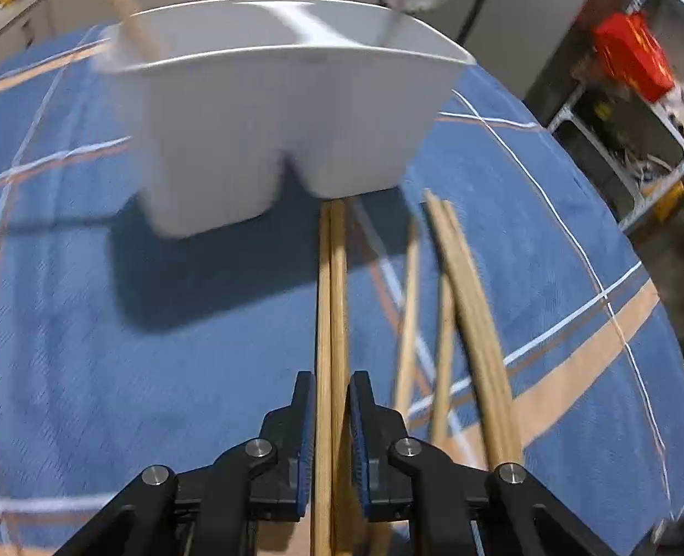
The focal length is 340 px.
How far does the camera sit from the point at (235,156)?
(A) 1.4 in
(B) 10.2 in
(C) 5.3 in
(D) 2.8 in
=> C
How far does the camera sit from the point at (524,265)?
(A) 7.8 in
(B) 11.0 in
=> A
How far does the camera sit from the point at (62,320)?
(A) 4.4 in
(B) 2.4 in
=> A
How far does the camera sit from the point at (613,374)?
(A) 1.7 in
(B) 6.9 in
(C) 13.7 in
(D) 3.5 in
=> B
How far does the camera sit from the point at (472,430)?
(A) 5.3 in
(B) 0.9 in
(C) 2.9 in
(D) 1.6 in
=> A
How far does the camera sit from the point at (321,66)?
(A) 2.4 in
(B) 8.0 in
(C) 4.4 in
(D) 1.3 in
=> C
